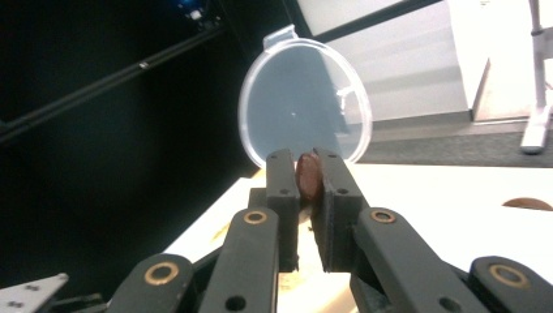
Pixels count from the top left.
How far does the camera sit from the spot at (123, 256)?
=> 111.7 cm
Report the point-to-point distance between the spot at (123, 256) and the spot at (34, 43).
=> 80.8 cm
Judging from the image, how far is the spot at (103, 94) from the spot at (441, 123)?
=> 167.9 cm
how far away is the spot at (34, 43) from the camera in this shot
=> 91.1 cm
